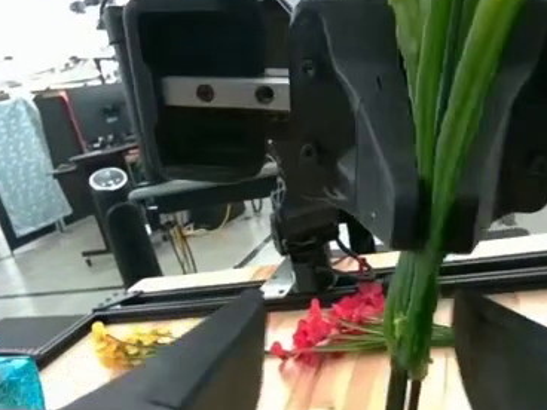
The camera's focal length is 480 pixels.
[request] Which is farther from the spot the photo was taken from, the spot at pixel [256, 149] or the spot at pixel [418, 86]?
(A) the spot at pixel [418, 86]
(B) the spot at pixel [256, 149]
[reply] (B)
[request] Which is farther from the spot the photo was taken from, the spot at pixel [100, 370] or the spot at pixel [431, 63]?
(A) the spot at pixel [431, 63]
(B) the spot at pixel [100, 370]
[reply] (B)
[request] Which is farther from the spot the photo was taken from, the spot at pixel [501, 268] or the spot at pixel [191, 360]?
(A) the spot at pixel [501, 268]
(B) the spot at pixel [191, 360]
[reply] (A)
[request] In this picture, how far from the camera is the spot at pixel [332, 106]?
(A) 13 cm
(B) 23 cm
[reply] (A)
